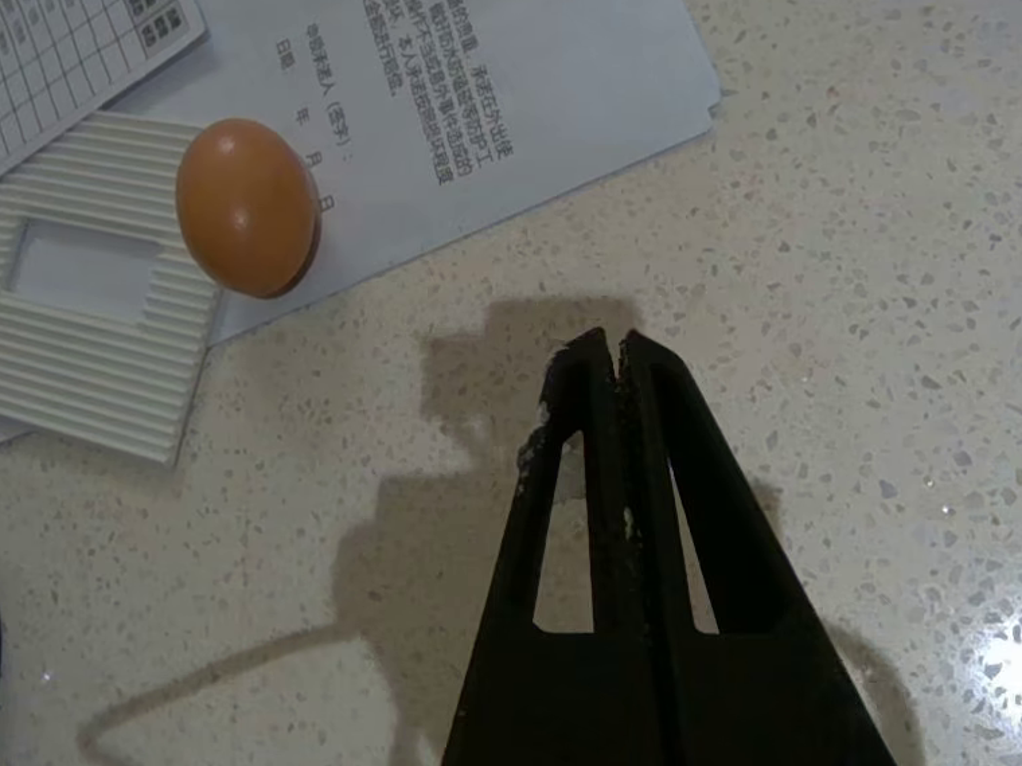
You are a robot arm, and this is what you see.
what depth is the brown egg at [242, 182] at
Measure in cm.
28.4 cm
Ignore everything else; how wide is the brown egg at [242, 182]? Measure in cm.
4.5 cm
